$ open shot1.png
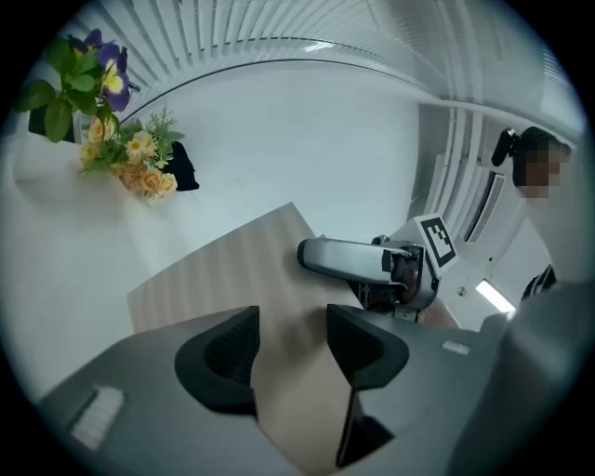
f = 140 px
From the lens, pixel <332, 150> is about 680 millimetres away.
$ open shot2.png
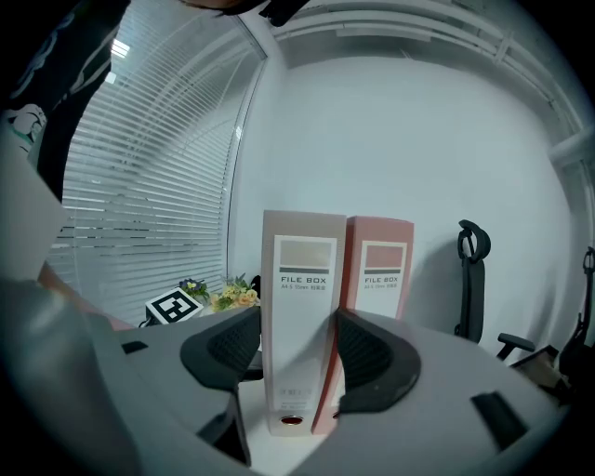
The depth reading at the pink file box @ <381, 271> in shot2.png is 96 millimetres.
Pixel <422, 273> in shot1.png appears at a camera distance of 102 millimetres.
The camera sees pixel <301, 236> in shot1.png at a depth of 136 millimetres.
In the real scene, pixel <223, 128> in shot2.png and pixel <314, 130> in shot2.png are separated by 541 millimetres, point to point.
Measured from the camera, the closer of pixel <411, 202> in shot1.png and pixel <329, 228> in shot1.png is pixel <329, 228> in shot1.png.
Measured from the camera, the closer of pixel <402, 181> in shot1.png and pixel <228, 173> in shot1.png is pixel <228, 173> in shot1.png.
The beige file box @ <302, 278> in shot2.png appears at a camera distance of 89 millimetres.
